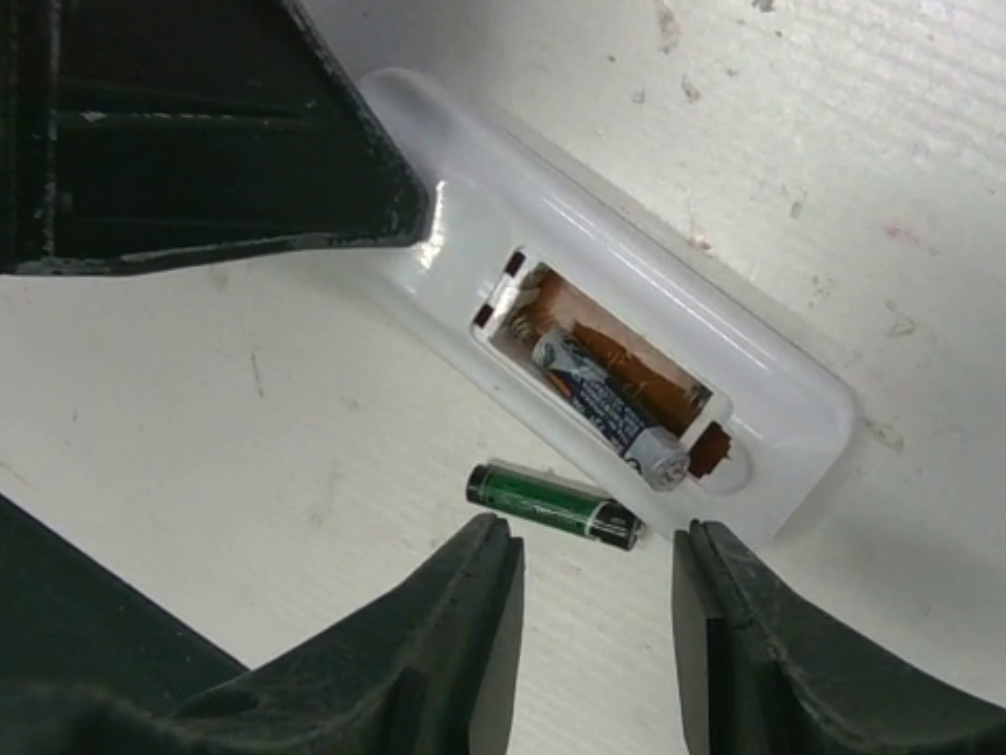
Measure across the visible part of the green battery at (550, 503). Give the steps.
Physical size ≈ 4.3 cm
Edges: (468, 479), (639, 529)
Size in the image = √((639 − 468)² + (529 − 479)²) = 178 px
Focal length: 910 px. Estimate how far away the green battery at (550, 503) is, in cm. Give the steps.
Depth = focal length × physical size ÷ size in the image = 910 × 4.3 ÷ 178 = 22.0 cm
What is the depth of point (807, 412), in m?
0.196
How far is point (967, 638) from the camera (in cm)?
20.0
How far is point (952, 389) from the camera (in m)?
0.189
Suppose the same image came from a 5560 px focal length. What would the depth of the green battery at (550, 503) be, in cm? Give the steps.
Depth = focal length × physical size ÷ size in the image = 5560 × 4.3 ÷ 178 = 134.3 cm
